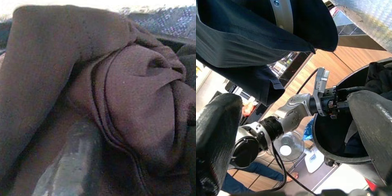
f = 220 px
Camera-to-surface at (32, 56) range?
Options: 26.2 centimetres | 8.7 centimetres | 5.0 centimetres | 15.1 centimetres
8.7 centimetres
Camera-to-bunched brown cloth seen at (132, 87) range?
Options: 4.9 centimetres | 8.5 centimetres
8.5 centimetres
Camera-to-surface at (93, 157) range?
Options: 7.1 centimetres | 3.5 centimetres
7.1 centimetres
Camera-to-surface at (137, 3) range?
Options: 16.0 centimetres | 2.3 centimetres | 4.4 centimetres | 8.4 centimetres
16.0 centimetres
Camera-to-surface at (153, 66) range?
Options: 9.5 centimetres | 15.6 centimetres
9.5 centimetres
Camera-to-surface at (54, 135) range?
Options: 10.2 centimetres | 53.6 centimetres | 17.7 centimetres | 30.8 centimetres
10.2 centimetres
